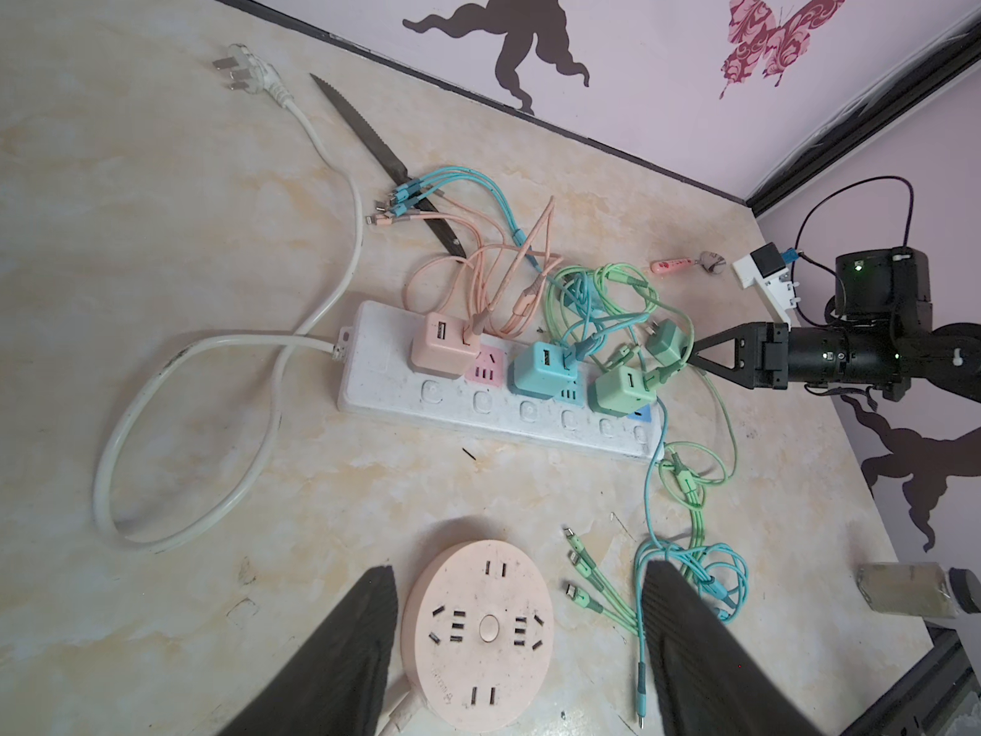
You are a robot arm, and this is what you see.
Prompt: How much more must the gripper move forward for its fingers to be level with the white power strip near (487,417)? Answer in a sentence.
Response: In the gripper's forward direction, the gap from the tips to the white power strip near (487,417) measures 208 mm.

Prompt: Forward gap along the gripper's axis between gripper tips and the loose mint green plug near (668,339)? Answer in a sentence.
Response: Moving straight along its axis, the tool tip reaches the level of the loose mint green plug near (668,339) after 268 mm.

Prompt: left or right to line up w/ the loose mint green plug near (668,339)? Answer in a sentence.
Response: Aligning the TCP with the loose mint green plug near (668,339) requires a shift to the right.

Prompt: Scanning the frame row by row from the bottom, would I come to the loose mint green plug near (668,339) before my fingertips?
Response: No.

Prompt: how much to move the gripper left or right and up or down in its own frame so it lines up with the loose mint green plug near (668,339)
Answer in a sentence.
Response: Aligning the claw with the loose mint green plug near (668,339) in gripper coordinates takes 134 mm to the right and 65 mm down.

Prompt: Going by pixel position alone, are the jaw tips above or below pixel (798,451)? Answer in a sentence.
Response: In the image, the jaw tips are below pixel (798,451).

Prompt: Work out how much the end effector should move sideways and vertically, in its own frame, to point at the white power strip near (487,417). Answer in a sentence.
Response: To center the white power strip near (487,417) on the tool axis, the gripper moves 21 mm to the left and 100 mm down.

